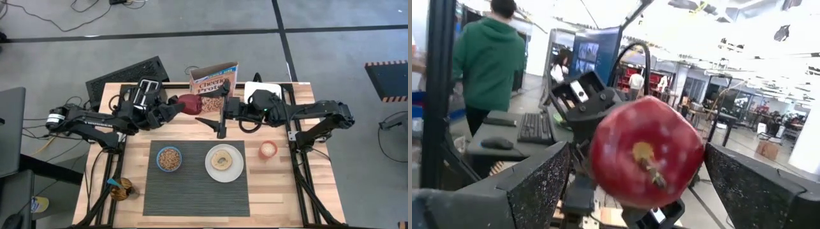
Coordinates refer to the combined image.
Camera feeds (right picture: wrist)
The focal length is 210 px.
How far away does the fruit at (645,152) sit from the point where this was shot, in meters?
approximately 0.101 meters
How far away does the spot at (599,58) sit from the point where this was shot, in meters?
approximately 1.075 meters
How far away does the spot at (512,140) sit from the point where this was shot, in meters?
approximately 1.005 meters
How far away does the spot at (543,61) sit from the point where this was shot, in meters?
approximately 5.092 meters
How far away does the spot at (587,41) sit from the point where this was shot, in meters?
approximately 1.236 meters
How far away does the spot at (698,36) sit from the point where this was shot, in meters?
approximately 5.003 meters
